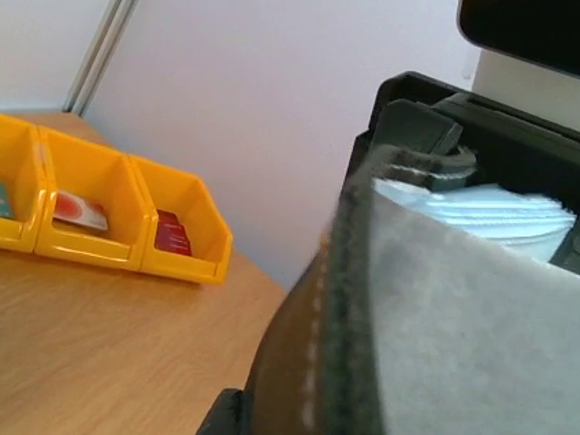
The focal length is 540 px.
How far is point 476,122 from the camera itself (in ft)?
0.48

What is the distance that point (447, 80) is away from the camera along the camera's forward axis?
0.73 meters

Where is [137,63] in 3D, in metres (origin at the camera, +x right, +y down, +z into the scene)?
(-0.256, -0.258, 0.887)

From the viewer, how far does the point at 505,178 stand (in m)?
0.14

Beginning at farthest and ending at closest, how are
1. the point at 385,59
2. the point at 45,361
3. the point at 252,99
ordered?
1. the point at 252,99
2. the point at 385,59
3. the point at 45,361

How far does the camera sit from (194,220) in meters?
0.75

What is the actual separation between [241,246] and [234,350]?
0.26 meters

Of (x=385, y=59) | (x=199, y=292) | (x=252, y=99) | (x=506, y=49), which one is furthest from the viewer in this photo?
(x=252, y=99)

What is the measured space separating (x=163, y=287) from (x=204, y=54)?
1.293ft

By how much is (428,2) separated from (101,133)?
0.57 m

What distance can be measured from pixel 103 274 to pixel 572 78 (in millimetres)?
560

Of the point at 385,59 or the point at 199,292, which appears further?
the point at 385,59

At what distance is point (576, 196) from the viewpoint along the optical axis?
138 millimetres

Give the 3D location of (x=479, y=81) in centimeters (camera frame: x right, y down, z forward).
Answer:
(5.5, -4.0, 16.1)

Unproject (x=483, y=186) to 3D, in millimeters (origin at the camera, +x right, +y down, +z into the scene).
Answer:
(51, -8, 145)

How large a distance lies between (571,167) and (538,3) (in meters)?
0.04

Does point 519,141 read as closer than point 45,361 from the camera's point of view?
Yes

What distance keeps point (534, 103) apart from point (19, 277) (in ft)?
1.70

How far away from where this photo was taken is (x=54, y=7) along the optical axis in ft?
2.51

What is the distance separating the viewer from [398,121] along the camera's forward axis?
5.76 inches

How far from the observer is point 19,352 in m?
0.46

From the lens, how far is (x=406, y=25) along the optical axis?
0.73m
